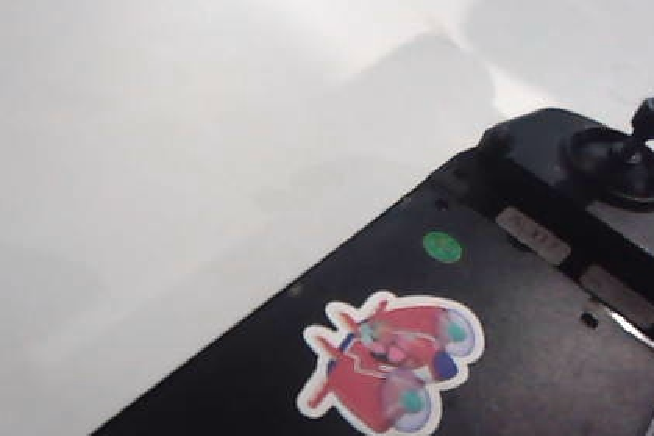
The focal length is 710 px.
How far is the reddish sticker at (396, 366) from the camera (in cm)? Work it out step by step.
Real size: about 3.5 cm
Edges: (317, 358), (468, 375)
Size in pixels = sqrt((468 - 317)^2 + (375 - 358)^2) = 152 px
Depth = focal length * real size / size in pixels = 710 * 3.5 / 152 = 16.3 cm
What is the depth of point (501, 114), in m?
0.262
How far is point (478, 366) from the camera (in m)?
0.162
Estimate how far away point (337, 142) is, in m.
0.231
